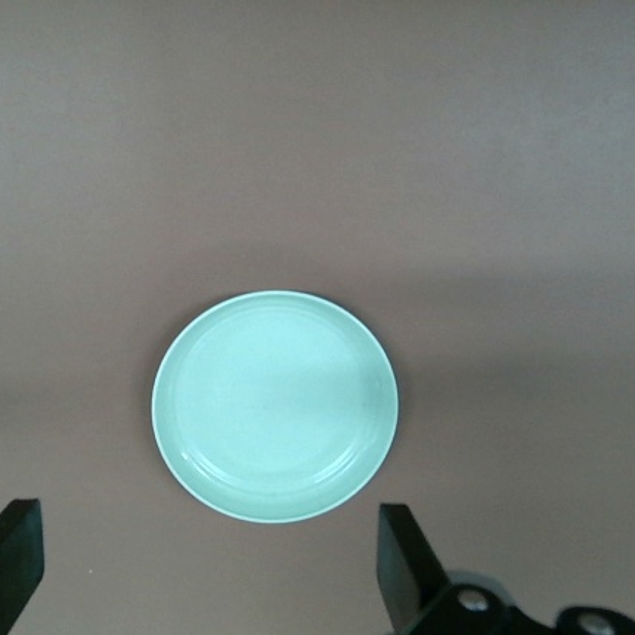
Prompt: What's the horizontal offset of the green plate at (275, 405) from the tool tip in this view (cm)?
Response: Right by 3.2 cm.

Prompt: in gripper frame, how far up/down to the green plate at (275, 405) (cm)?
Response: Down by 5.8 cm.

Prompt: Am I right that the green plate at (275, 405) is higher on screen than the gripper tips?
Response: Yes.

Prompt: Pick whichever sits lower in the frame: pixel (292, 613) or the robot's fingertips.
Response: Pixel (292, 613).

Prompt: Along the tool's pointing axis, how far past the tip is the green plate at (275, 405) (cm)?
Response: About 31.2 cm.

